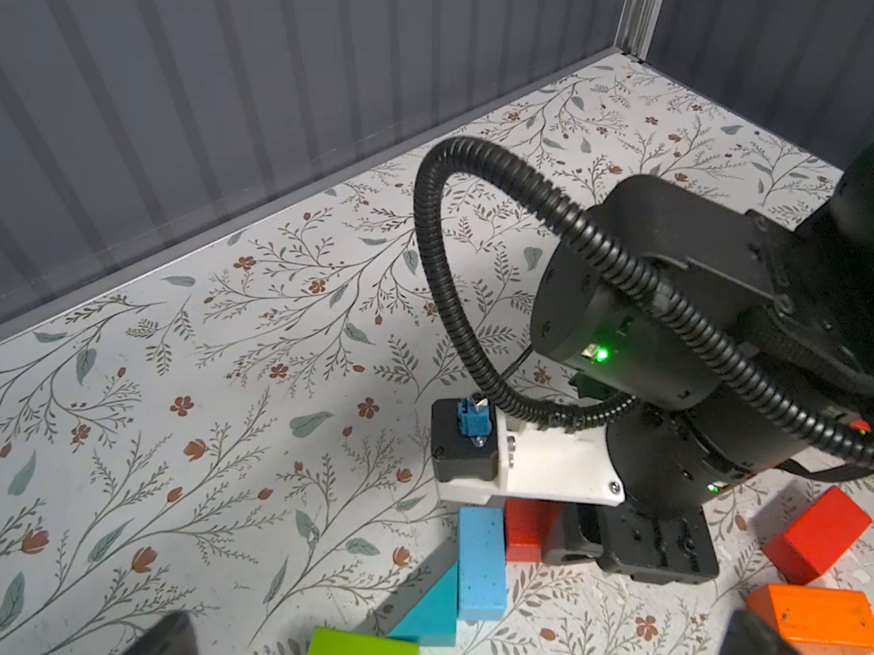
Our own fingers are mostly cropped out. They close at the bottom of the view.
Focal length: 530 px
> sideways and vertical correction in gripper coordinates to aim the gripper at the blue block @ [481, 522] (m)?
0.015 metres right, then 0.160 metres down
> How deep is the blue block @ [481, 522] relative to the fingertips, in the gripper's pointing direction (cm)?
18.6 centimetres
